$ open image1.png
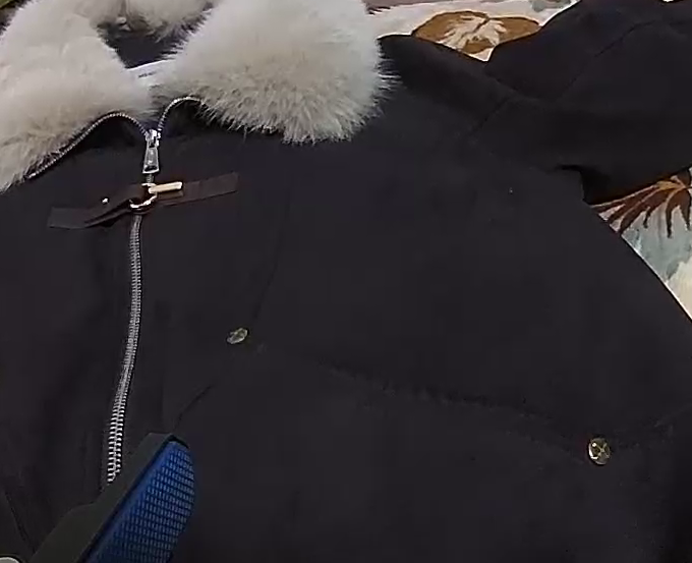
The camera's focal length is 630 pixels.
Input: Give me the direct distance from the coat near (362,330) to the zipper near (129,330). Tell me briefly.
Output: Best guess: 122 mm.
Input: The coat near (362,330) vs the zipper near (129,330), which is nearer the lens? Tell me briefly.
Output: It's the coat.
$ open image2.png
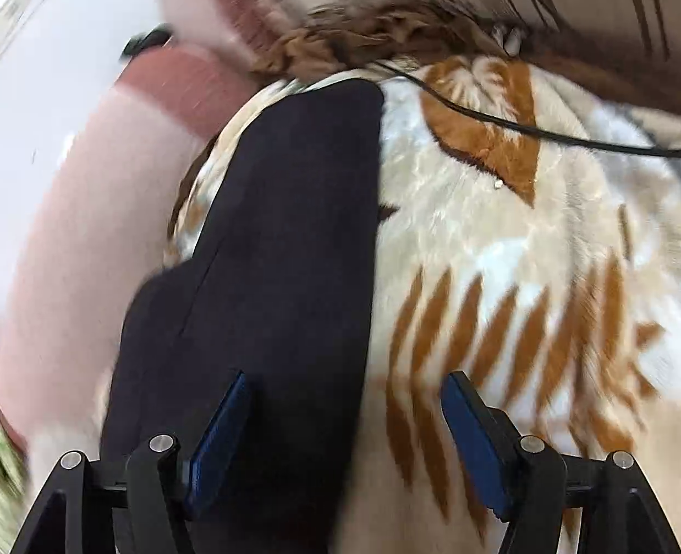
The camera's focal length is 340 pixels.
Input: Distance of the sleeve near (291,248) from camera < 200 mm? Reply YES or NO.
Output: YES
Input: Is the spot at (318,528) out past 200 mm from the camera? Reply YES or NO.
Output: NO
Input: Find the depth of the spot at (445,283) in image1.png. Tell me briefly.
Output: Estimated at 267 mm.
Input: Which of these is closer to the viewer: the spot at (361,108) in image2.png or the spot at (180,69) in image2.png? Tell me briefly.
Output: The spot at (361,108) in image2.png, by the look of it.
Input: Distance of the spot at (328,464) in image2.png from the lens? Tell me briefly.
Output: I'd estimate 134 mm.
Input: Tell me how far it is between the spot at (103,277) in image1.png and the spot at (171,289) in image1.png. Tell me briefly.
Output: Close to 48 mm.
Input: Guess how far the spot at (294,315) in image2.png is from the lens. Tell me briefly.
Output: It's 152 mm away.
